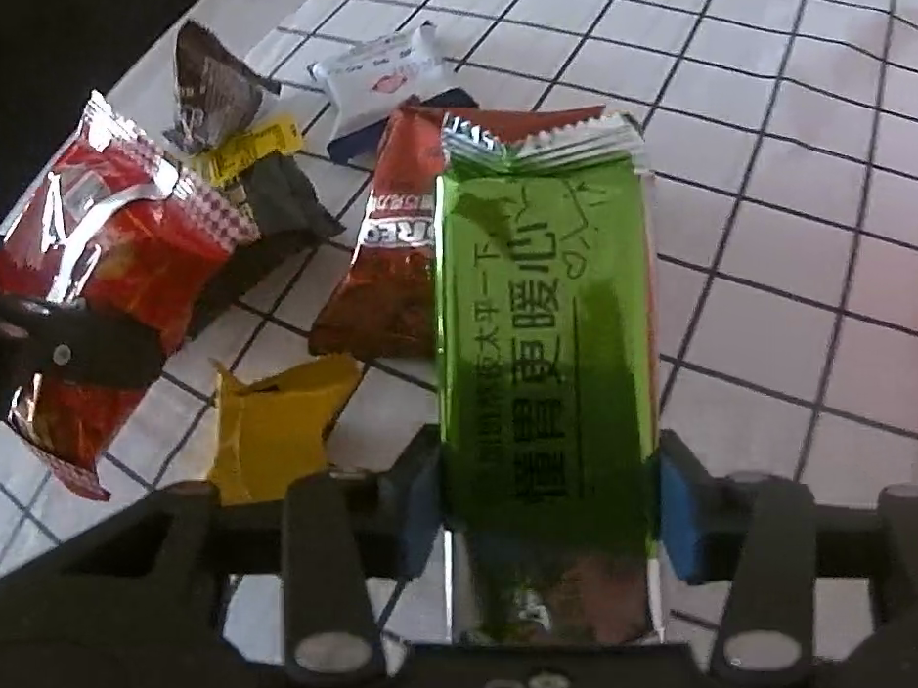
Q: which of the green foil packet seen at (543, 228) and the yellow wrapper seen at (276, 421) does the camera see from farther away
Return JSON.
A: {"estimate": "yellow wrapper"}
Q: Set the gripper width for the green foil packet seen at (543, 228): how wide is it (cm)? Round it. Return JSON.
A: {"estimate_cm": 4}
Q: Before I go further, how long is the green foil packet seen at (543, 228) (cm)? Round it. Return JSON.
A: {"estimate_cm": 8}
